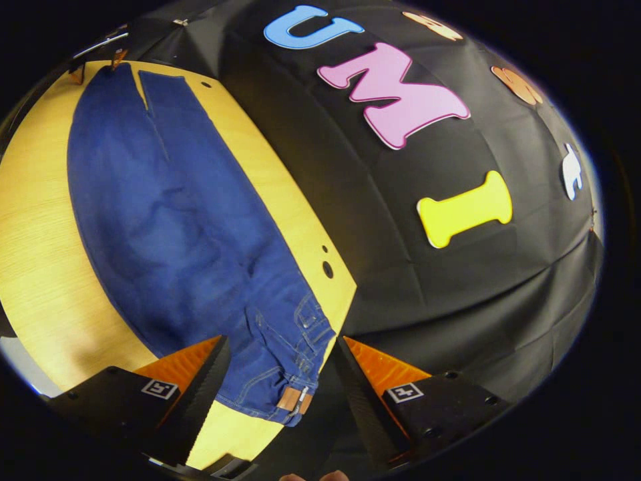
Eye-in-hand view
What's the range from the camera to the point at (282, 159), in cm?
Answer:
approximately 60.5 cm
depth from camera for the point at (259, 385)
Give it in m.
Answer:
approximately 0.186 m
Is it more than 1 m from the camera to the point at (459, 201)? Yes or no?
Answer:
no
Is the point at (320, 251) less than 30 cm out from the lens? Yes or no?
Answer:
no
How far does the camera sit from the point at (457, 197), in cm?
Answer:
approximately 48.1 cm
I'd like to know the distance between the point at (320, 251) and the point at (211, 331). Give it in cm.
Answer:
approximately 40.3 cm
